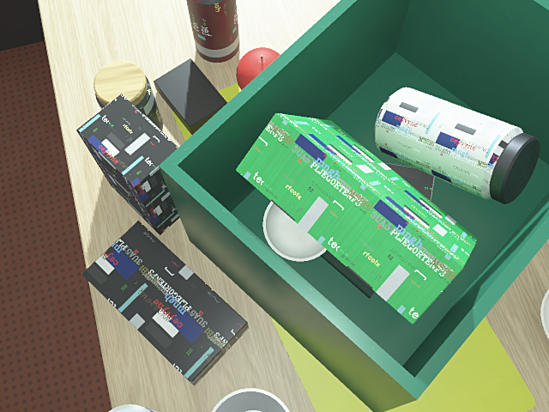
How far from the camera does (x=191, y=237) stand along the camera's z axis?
0.744 m

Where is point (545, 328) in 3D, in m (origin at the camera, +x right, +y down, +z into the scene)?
(0.308, 0.139, 0.713)

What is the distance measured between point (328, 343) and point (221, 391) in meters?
0.179

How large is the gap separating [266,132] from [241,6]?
0.438 metres

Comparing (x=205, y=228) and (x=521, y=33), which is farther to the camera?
(x=521, y=33)

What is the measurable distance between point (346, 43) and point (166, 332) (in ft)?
1.246

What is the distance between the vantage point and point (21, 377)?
1.623 meters

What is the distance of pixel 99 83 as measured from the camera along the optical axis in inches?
28.69

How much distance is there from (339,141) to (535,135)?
32.2 centimetres

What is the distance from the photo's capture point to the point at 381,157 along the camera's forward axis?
32.12 inches

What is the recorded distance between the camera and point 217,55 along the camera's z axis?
850 millimetres

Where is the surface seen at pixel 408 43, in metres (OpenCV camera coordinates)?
(0.179, -0.217, 0.839)

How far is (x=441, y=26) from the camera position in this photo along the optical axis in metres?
0.768

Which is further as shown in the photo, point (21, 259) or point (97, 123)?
point (21, 259)

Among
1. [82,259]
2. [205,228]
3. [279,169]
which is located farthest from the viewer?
[82,259]

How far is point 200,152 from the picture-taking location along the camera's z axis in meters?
0.594

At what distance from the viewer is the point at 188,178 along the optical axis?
56.9 cm

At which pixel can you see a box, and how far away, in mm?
(358, 210), 511 mm
